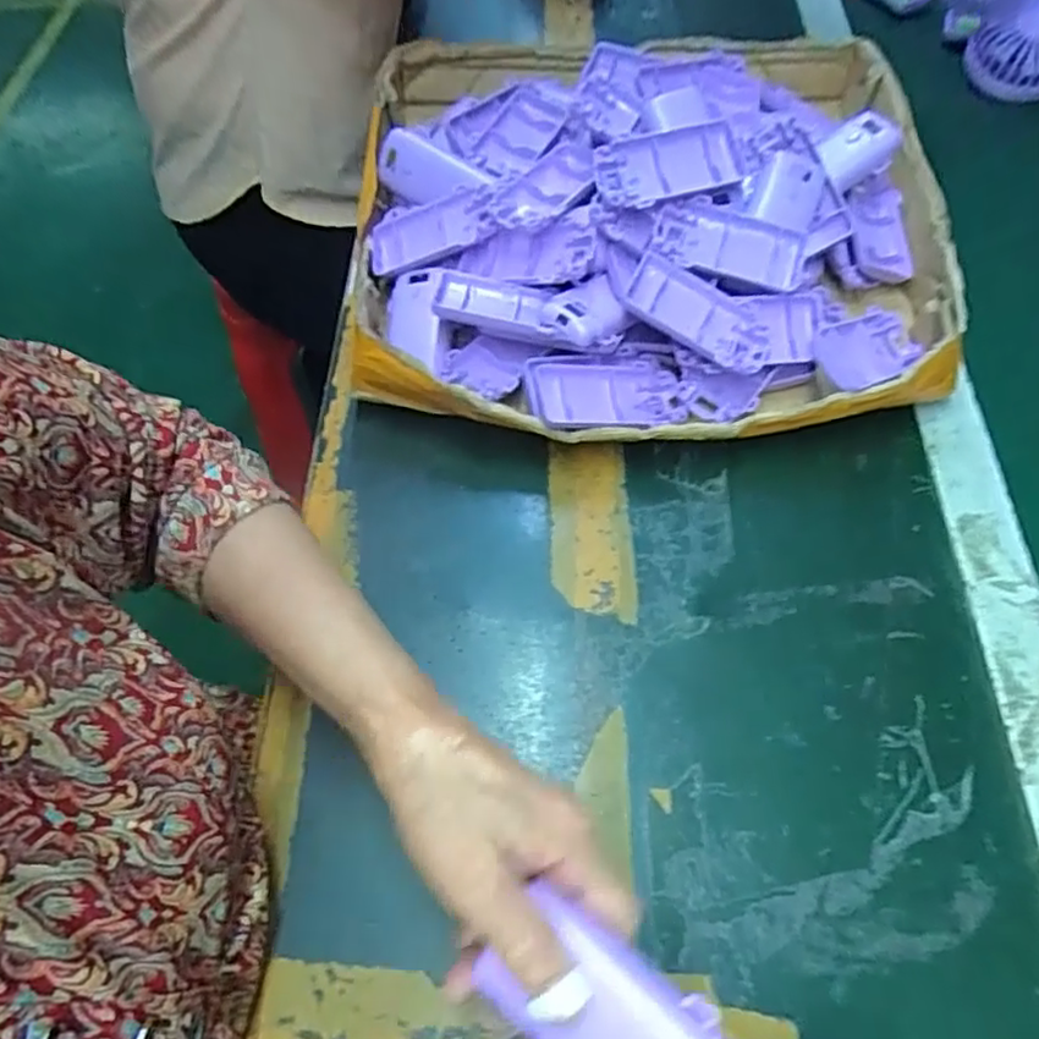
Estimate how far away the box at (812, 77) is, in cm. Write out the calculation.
Opposite edges: (348, 299), (965, 287)
True size: about 44.1 cm
Size in the image = sqrt((965 - 348)^2 + (299 - 287)^2) = 617 px
Focal length: about 760 px
Distance from the camera = focal length * true size / size in the image = 760 * 44.1 / 617 = 54.3 cm
